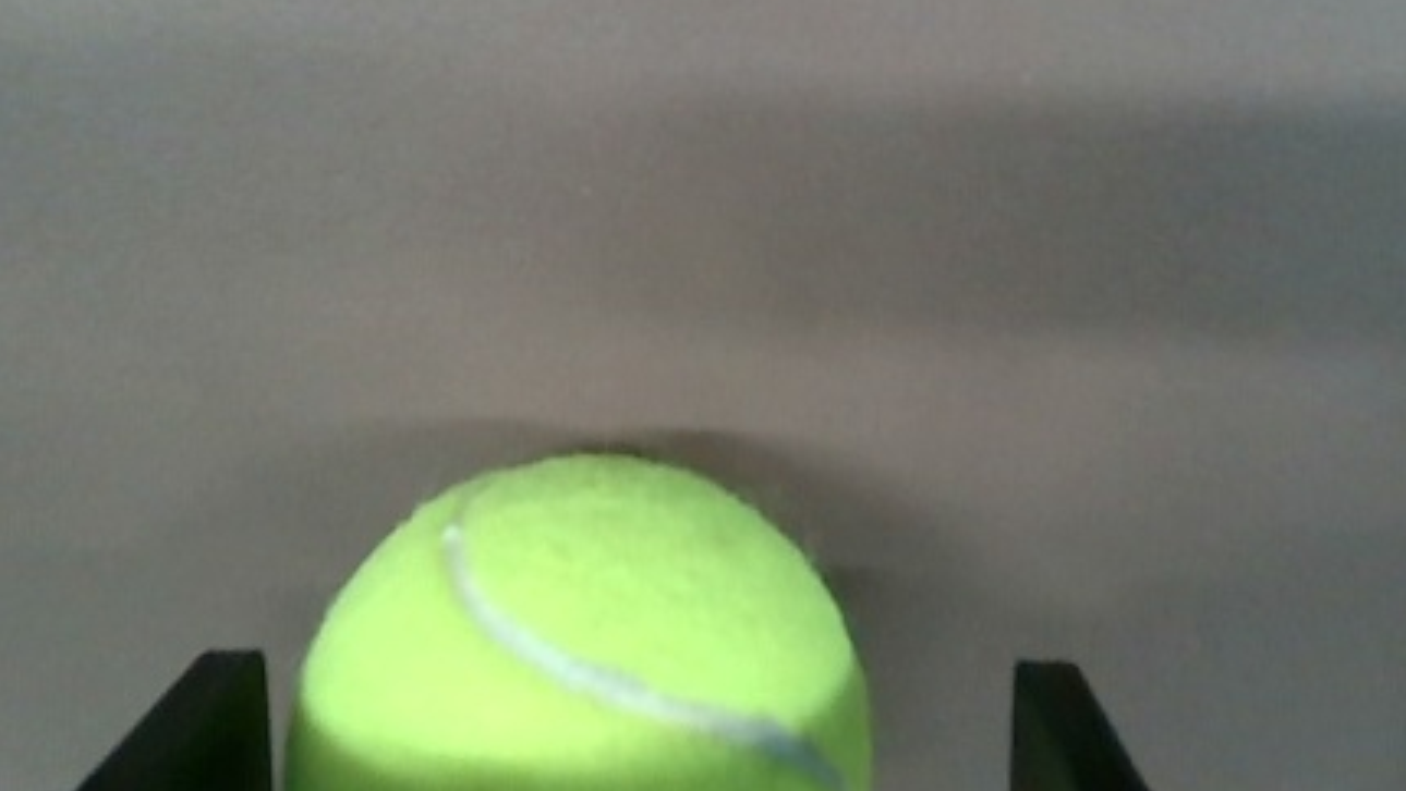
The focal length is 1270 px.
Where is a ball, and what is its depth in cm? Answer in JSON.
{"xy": [577, 763], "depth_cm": 12.7}
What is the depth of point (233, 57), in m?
0.158
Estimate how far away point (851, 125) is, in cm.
15.9
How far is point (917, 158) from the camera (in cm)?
15.9
